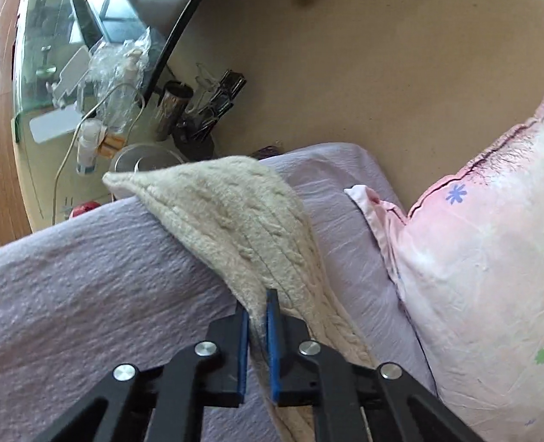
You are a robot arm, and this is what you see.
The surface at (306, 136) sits 46.3 cm from the camera.
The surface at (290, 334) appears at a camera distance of 8.9 cm.
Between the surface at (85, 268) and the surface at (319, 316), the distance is 10.9 cm.
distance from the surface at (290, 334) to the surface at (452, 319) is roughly 18.8 cm
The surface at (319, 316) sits 12.4 cm from the camera.
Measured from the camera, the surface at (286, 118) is 47.0 cm away.
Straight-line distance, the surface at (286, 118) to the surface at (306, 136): 5.1 cm.
